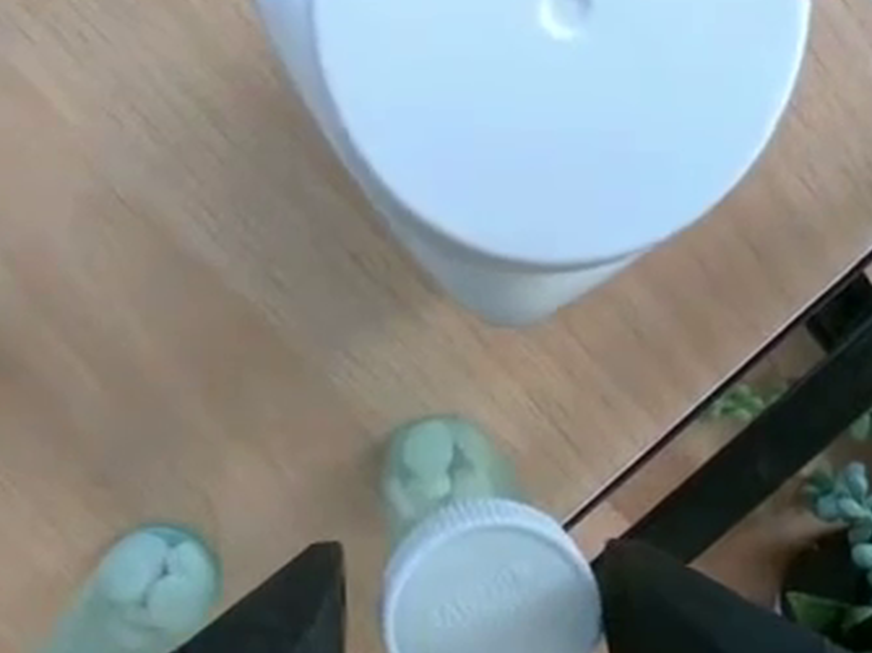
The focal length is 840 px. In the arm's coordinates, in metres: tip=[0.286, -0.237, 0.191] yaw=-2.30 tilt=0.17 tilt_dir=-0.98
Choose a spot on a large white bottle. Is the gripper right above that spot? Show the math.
Large white bottle: at (550, 94)
Going straight down, the gripper lands at: (489, 574)
Offset right in the picture ≈ -0.001 m
Offset up in the picture ≈ 0.052 m
Picture right, in the arm's axes = (cos(yaw), sin(yaw)) = (cos(-2.30), sin(-2.30)) = (-0.666, -0.746)
Picture up, in the arm's axes = (-sin(yaw), cos(yaw)) = (0.746, -0.666)
Move = offset right * picture right + offset up * picture up = -0.001 * (-0.666, -0.746) + 0.052 * (0.746, -0.666) = (0.039, -0.034) m
New position = tip + move = (0.286, -0.237) + (0.039, -0.034) = (0.325, -0.271) m
Distance to move = sqrt(0.039^2 + (-0.034)^2) = 0.052 m
Lined up (within 0.02 m)? 0.052 >= 0.02, so no
